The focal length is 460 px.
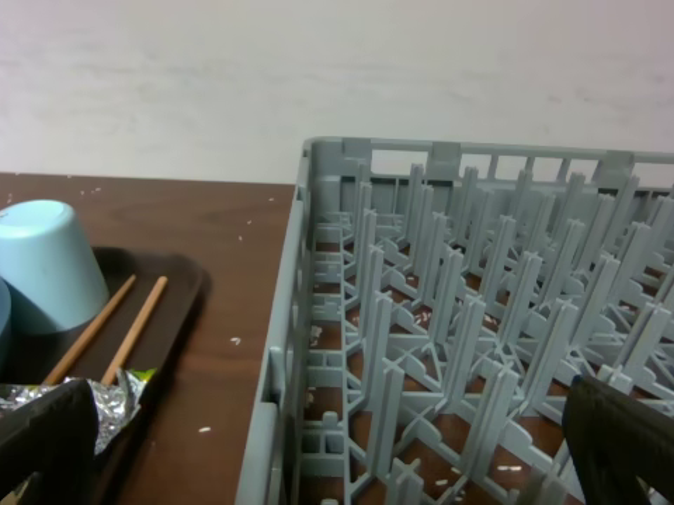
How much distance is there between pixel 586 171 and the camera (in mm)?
493

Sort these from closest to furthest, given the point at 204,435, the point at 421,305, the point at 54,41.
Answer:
the point at 204,435 → the point at 421,305 → the point at 54,41

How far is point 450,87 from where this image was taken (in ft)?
1.794

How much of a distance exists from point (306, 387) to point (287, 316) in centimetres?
9.5

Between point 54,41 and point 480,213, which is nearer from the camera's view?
point 480,213

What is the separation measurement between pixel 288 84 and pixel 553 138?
339mm

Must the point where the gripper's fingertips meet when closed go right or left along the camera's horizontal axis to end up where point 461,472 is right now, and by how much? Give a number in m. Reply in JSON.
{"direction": "right", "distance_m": 0.070}

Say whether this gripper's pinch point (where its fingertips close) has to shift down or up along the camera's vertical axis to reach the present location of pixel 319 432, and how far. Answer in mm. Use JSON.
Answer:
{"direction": "down", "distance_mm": 67}

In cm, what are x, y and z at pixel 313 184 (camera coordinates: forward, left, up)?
(45.3, 2.3, 6.8)

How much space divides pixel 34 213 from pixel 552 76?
0.553 meters

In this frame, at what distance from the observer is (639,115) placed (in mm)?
561

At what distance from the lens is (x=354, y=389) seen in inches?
11.34

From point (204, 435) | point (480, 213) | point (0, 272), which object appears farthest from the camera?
point (480, 213)

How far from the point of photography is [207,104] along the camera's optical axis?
0.557m

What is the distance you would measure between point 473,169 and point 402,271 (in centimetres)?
12.9

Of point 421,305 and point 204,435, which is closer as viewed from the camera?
point 204,435

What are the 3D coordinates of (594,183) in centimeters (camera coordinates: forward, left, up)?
(45.2, -25.6, 6.9)

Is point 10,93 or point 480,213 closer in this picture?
point 480,213

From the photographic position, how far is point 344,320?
1.155 ft

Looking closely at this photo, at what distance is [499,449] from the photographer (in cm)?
26.8

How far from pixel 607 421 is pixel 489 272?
30.9cm

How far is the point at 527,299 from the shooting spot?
1.043 ft

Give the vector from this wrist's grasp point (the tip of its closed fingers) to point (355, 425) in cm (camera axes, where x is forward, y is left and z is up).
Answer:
(17.6, -1.2, -6.9)

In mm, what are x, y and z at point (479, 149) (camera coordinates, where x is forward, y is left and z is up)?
(461, -144, 104)

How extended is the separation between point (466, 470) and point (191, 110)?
1.630ft

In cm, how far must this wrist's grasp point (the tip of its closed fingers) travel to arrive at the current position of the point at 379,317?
15.3

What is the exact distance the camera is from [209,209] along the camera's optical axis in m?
0.535
